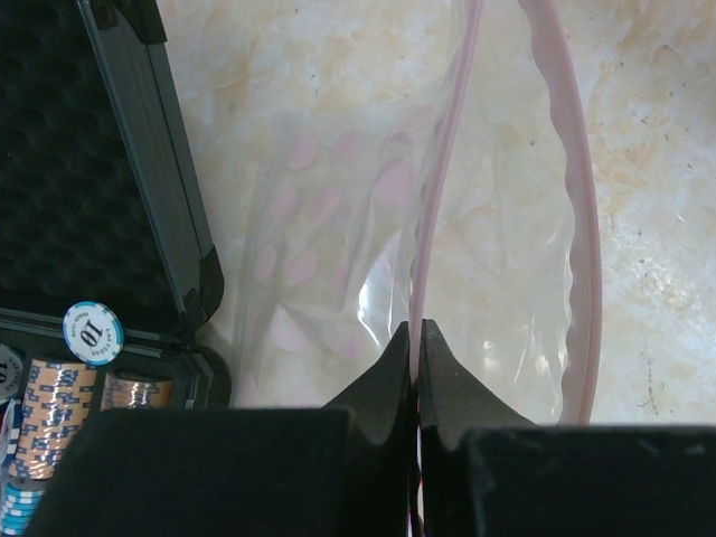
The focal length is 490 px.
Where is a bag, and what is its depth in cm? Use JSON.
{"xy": [412, 207], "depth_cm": 33.0}
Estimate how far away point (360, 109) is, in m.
0.34
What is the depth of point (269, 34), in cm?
36.0
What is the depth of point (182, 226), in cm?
25.7
